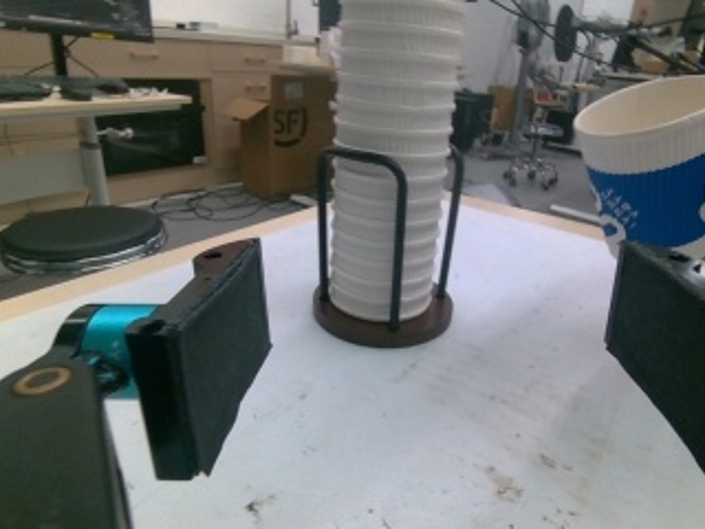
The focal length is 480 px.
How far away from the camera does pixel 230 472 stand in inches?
9.07

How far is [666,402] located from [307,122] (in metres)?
2.67

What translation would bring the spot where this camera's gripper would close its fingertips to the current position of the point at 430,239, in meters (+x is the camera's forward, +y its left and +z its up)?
(0.211, -0.034, 0.025)

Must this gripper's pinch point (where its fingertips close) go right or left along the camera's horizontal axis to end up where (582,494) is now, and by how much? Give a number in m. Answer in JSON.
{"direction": "right", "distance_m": 0.090}

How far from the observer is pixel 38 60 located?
2.03 meters

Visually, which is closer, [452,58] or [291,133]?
[452,58]

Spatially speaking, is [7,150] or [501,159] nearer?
[7,150]

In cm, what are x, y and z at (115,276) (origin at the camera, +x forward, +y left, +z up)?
(41.3, 19.5, -1.0)

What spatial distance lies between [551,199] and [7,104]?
107.27 inches

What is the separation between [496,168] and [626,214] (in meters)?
3.63

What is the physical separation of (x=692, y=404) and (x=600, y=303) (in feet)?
1.19

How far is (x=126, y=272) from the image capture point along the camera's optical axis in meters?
0.42

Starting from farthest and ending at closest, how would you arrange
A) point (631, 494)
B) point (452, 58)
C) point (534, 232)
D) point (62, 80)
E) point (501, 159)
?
point (501, 159)
point (62, 80)
point (534, 232)
point (452, 58)
point (631, 494)

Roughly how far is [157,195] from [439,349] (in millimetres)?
2615

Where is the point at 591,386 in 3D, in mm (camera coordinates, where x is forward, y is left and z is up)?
(291, -152, -78)

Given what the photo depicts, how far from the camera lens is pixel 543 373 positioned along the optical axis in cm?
30.3

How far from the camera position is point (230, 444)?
0.809 ft

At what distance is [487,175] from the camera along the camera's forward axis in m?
3.46

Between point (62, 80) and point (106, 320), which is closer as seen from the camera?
point (106, 320)

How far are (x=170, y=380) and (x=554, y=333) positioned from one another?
33.3 cm

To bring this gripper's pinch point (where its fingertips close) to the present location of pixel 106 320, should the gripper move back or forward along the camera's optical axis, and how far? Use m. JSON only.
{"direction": "back", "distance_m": 0.031}

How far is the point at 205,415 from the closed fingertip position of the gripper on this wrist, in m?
0.06

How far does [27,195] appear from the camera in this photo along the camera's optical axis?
1.72 m

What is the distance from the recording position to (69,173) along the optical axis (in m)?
1.80

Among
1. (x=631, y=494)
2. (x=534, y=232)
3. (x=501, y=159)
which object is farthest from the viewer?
(x=501, y=159)

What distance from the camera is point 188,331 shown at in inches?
2.79

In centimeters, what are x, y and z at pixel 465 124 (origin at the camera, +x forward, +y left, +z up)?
(386.9, -93.8, 115.3)
